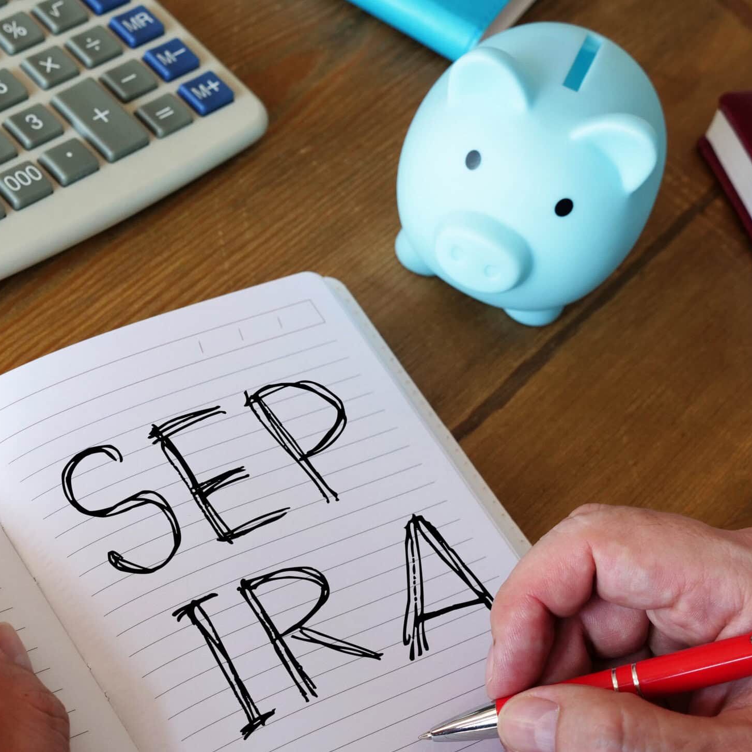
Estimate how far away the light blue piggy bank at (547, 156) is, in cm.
58.9
